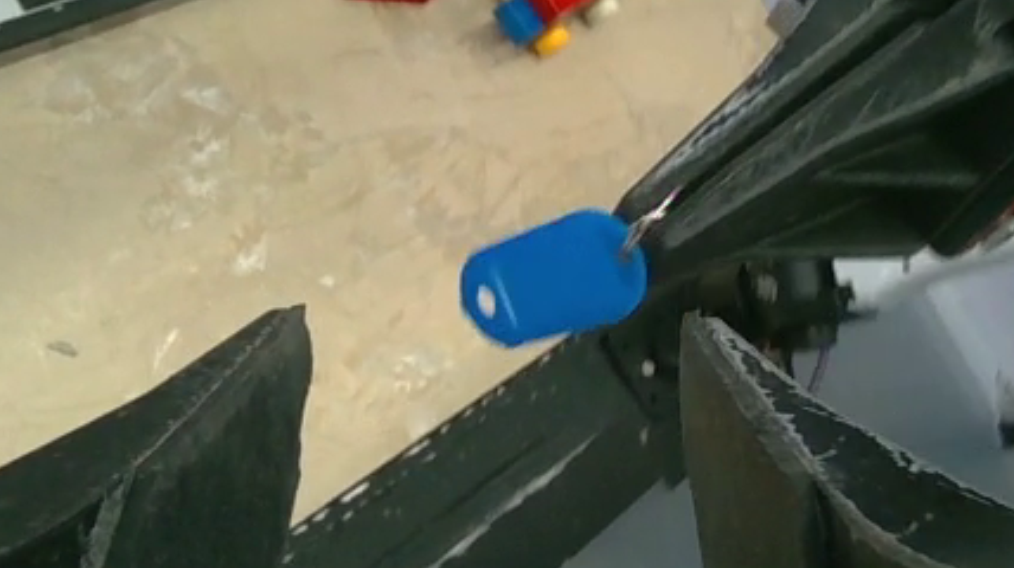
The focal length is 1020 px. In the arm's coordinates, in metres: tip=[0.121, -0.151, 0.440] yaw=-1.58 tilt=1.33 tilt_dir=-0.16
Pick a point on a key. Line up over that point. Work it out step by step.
Key: at (557, 280)
Spot straight below the gripper: (31, 541)
Offset right in the image ≈ 0.030 m
Offset up in the image ≈ 0.020 m
Image right, in the arm's axes = (cos(yaw), sin(yaw)) = (cos(-1.58), sin(-1.58)) = (-0.009, -1.000)
Image up, in the arm's axes = (-sin(yaw), cos(yaw)) = (1.000, -0.009)
Move = offset right · image right + offset up · image up = 0.030 · (-0.009, -1.000) + 0.020 · (1.000, -0.009) = (0.020, -0.030) m
New position = tip + move = (0.121, -0.151) + (0.020, -0.030) = (0.141, -0.181) m
Length of the move = √(0.020² + (-0.030)²) = 0.036 m
Lined up already (within 0.02 m)? 0.036 ≥ 0.02, so no
